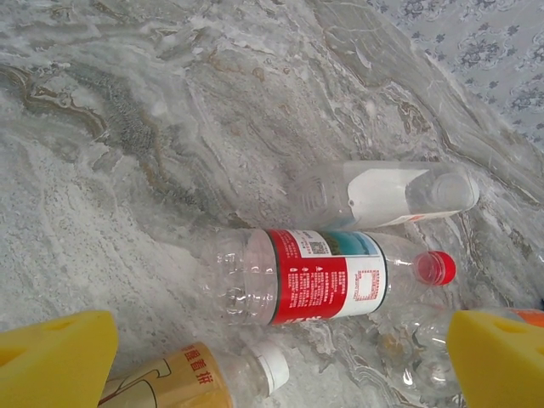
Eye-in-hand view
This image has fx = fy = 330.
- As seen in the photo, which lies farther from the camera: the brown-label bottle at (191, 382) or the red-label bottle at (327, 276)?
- Farther: the red-label bottle
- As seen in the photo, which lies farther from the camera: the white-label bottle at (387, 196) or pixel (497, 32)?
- Farther: pixel (497, 32)
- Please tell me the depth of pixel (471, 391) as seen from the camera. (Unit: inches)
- Close to 3.3 inches.
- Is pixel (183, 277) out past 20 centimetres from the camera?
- Yes
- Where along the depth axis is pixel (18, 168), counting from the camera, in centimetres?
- Approximately 21.6 centimetres.
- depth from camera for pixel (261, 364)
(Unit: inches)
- About 8.0 inches from the camera.
